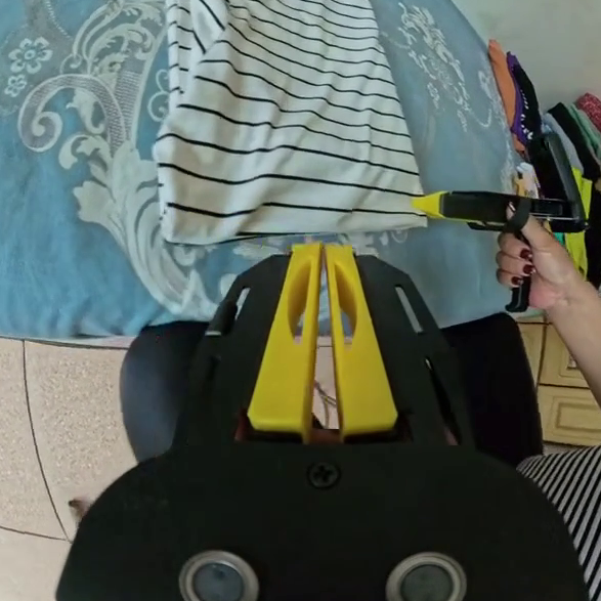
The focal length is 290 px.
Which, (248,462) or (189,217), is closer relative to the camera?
(248,462)

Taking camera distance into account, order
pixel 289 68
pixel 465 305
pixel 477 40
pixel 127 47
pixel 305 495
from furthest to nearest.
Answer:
pixel 477 40 > pixel 465 305 > pixel 289 68 > pixel 127 47 > pixel 305 495

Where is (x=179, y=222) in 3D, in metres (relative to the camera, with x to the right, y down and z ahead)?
(-0.115, -0.070, 0.251)

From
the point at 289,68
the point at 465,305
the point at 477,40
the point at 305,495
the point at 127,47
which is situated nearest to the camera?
the point at 305,495

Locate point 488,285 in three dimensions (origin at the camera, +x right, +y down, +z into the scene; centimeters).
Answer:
(53.1, -2.9, 70.7)

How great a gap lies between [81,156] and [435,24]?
45.47 inches

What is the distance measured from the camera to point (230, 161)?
0.264 metres

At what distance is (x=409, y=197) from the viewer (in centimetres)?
41.3

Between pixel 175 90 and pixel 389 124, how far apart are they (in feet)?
1.062

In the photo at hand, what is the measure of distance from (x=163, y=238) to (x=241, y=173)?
0.337ft

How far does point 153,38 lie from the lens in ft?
0.777

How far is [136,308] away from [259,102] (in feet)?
0.849

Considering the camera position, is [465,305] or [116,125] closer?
[116,125]

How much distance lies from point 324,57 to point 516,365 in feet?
2.993

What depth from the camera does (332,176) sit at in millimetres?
318

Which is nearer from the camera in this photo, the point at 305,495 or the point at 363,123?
the point at 305,495

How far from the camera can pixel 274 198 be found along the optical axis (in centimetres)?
28.9

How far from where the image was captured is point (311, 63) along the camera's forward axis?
0.337 meters

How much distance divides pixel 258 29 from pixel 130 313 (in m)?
0.410

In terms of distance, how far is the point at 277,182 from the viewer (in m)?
0.284

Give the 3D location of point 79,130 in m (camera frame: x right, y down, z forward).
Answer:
(-0.236, -0.163, 0.213)

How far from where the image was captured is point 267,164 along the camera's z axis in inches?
10.93

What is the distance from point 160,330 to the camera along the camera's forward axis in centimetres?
29.3
